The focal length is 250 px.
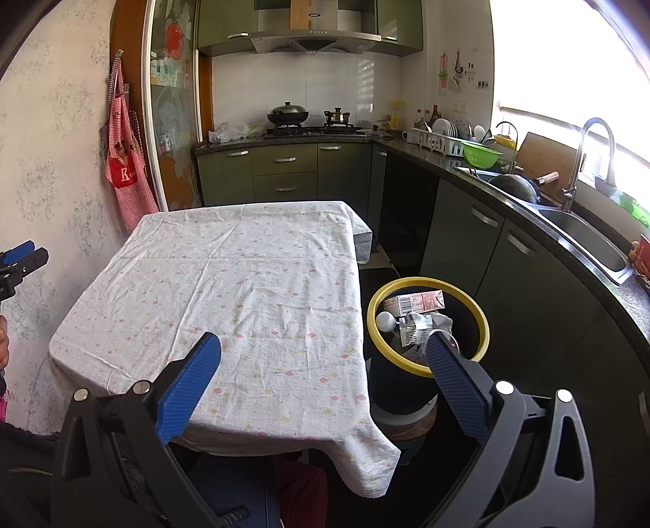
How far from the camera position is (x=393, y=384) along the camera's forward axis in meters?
0.407

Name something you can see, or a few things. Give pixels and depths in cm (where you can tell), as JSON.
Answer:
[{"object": "faucet", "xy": [577, 164]}, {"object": "dish rack", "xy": [439, 140], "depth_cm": 119.4}, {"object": "white bottle", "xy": [386, 321], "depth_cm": 40.1}, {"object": "sink", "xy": [589, 239]}, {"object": "table", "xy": [228, 284], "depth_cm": 40.9}]

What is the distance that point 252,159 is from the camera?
1.576 m

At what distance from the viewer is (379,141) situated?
1.494m

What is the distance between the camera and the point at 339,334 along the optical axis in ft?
1.069

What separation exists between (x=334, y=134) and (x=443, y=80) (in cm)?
96.7

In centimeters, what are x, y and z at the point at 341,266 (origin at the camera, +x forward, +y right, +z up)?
(45.1, 3.5, 0.0)

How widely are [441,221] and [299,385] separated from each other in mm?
916

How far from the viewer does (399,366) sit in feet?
1.101

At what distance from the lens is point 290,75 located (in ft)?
5.405

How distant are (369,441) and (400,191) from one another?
50.56 inches

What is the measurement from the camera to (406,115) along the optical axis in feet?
5.901

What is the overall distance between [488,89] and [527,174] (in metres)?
0.651

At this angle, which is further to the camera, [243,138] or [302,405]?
[243,138]

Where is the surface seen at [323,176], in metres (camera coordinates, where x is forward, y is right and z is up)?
(1.716, 0.011, 0.640)

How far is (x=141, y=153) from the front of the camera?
917 mm

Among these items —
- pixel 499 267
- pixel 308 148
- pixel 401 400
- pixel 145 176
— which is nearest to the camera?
pixel 401 400

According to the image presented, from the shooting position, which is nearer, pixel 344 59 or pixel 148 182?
pixel 148 182
